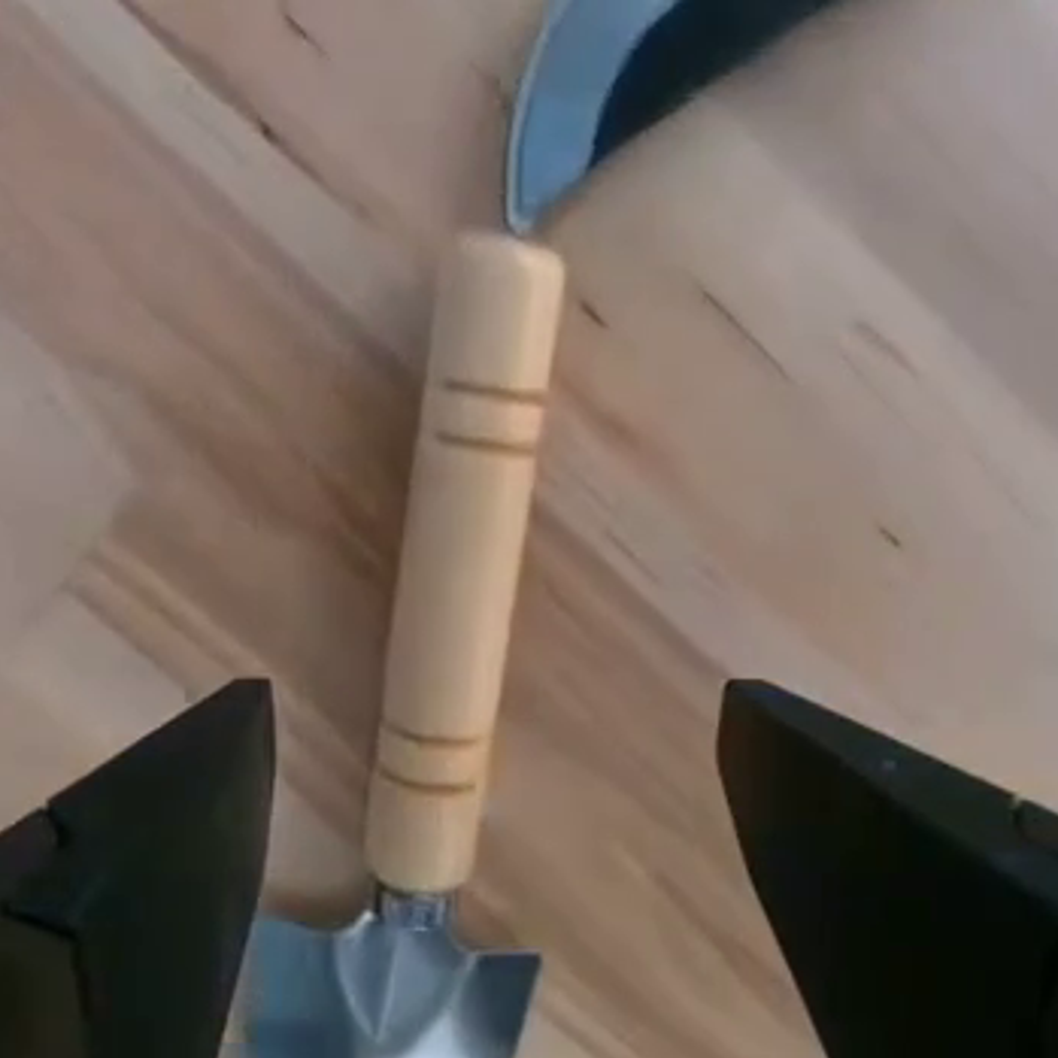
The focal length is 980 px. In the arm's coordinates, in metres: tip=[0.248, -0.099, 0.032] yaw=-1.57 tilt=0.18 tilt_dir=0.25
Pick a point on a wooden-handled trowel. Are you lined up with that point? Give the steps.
Wooden-handled trowel: at (386, 1011)
Going straight down, the gripper lands at: (506, 627)
Error right in the image ~ -0.018 m
Error up in the image ~ -0.066 m
Image right, in the arm's axes = (cos(yaw), sin(yaw)) = (cos(-1.57), sin(-1.57)) = (0.001, -1.000)
Image up, in the arm's axes = (-sin(yaw), cos(yaw)) = (1.000, 0.001)
Move = error right * image right + error up * image up = -0.018 * (0.001, -1.000) + (-0.066) * (1.000, 0.001) = (-0.066, 0.018) m
New position = tip + move = (0.248, -0.099) + (-0.066, 0.018) = (0.182, -0.081) m
Distance to move = sqrt((-0.066)**2 + 0.018**2) = 0.068 m
Lined up (within 0.02 m)? 0.068 >= 0.02, so no
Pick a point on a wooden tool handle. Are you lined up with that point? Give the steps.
Wooden tool handle: at (501, 286)
Going straight down, the gripper lands at: (506, 627)
Error right in the image ~ -0.002 m
Error up in the image ~ 0.049 m
Image right, in the arm's axes = (cos(yaw), sin(yaw)) = (cos(-1.57), sin(-1.57)) = (0.001, -1.000)
Image up, in the arm's axes = (-sin(yaw), cos(yaw)) = (1.000, 0.001)
Move = error right * image right + error up * image up = -0.002 * (0.001, -1.000) + 0.049 * (1.000, 0.001) = (0.049, 0.002) m
New position = tip + move = (0.248, -0.099) + (0.049, 0.002) = (0.297, -0.097) m
Distance to move = sqrt(0.049**2 + 0.002**2) = 0.049 m
Lined up (within 0.02 m)? 0.049 >= 0.02, so no
